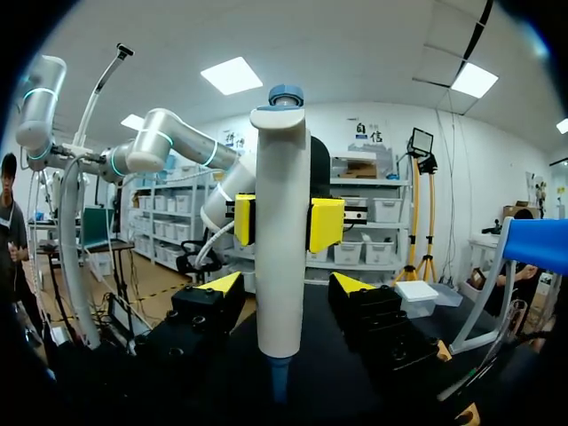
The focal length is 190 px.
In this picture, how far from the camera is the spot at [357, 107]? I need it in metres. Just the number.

2.24

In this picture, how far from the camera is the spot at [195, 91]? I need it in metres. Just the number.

2.07

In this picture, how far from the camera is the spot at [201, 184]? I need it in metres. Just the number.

2.39

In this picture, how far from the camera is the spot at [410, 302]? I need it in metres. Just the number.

0.35

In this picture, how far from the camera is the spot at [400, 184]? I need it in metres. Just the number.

1.57

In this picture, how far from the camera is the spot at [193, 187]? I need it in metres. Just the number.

2.27

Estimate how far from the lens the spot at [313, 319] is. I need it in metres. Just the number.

0.41

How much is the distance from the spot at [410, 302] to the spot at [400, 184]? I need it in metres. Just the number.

1.52

